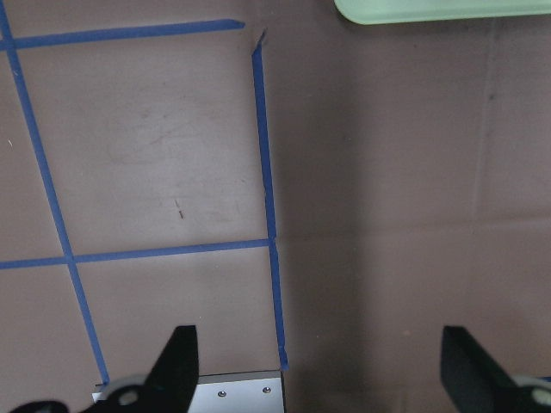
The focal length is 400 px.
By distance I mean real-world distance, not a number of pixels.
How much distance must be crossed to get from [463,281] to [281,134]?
0.30 meters

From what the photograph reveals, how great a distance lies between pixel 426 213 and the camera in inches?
18.73

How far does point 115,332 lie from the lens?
519 millimetres

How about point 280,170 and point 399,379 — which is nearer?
point 280,170

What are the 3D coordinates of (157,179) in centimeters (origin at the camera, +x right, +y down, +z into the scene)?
(-13.9, -3.0, 44.8)

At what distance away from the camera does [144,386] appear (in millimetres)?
102

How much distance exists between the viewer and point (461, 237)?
1.602ft

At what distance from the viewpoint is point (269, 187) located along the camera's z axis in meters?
0.46

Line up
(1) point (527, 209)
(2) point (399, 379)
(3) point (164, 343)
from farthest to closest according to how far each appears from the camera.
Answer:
1. (2) point (399, 379)
2. (3) point (164, 343)
3. (1) point (527, 209)

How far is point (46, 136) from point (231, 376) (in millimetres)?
374

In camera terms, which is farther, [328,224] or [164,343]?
[164,343]

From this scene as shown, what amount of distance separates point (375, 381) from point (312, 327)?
0.432 feet

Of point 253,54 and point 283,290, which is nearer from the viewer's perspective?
point 253,54

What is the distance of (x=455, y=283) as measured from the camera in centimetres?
51.2

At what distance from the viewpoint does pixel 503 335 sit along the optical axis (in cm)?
54.4

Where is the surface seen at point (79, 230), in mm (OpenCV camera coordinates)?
(-236, 27, 466)

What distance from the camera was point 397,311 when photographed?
524 millimetres

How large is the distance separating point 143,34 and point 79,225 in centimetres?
22.6

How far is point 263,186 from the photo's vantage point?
0.46m

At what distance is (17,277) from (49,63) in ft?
0.85

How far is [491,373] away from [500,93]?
402 mm

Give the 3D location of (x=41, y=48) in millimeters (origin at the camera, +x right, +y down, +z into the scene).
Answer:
(-238, -156, 395)

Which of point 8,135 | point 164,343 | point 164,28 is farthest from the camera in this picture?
point 164,343
